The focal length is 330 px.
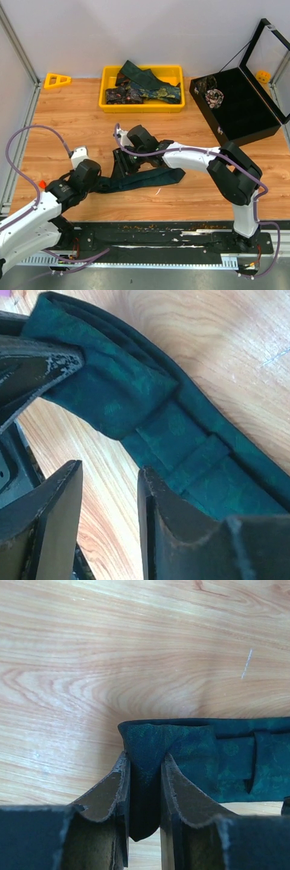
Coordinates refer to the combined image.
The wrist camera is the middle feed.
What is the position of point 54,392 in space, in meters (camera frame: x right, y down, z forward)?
(-0.051, -0.024, 0.184)

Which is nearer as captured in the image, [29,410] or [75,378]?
[75,378]

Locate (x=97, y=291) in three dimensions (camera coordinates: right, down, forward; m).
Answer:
(-0.032, -0.096, 0.218)

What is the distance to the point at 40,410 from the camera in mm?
278

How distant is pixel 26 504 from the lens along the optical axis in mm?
93

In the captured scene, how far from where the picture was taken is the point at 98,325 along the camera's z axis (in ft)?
0.57

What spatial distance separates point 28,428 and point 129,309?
148mm

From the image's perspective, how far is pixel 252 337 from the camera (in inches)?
6.48

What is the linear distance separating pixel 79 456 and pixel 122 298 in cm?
12.1

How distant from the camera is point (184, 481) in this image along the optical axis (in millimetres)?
187

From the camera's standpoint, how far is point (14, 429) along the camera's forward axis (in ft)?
1.02

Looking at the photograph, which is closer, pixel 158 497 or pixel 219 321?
pixel 158 497

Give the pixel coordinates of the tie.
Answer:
(161, 423)

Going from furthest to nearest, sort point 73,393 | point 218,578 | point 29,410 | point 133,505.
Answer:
point 29,410
point 133,505
point 73,393
point 218,578

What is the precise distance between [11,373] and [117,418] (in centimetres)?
6.2

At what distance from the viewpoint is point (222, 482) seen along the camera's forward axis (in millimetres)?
178

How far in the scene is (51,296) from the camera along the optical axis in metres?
0.16

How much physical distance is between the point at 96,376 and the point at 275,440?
9.8 centimetres
